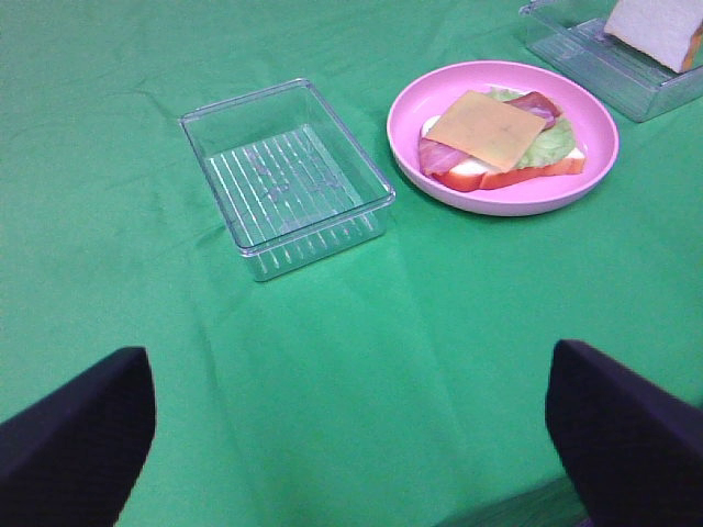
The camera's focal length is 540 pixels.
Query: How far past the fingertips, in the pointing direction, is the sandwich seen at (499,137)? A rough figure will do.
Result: about 397 millimeters
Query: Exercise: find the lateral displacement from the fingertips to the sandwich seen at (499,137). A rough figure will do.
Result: right by 144 millimeters
